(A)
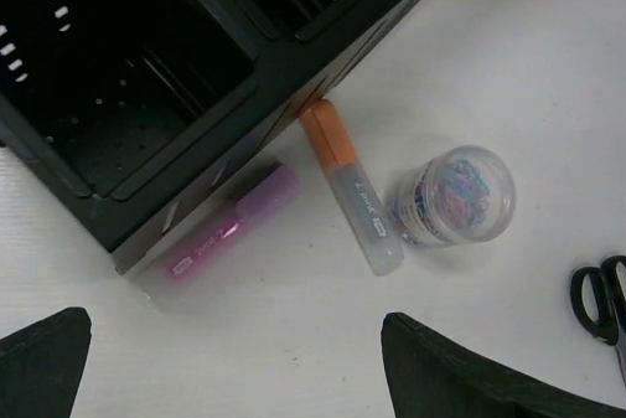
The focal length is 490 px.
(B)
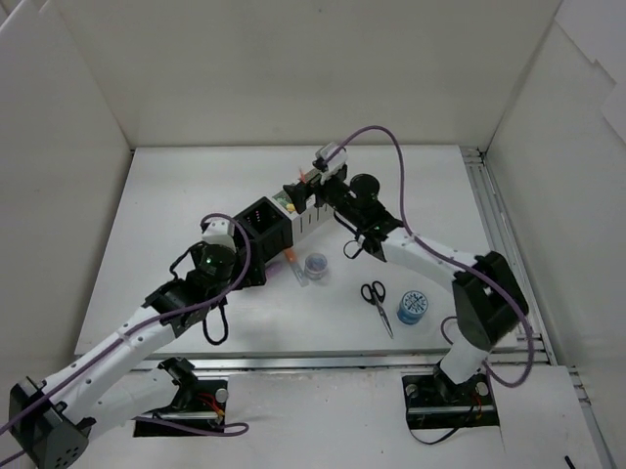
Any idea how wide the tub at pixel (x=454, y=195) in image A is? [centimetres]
7.3

